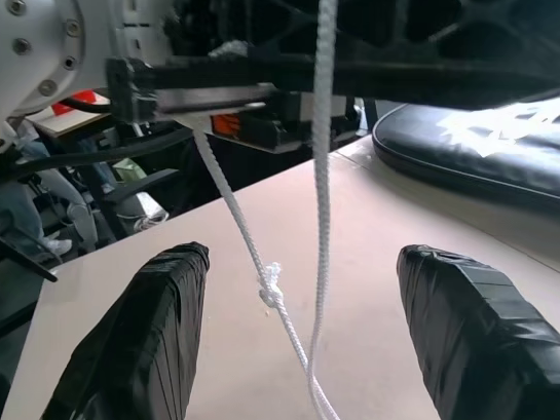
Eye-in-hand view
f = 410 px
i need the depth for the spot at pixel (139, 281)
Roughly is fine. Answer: About 7 cm.
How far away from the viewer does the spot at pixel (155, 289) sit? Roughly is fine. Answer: About 7 cm.
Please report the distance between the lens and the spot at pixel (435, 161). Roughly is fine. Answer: About 39 cm.
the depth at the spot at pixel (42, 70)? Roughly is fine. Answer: About 13 cm.
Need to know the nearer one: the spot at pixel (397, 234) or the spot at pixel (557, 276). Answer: The spot at pixel (557, 276).
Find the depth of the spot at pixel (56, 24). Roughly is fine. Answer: About 12 cm.
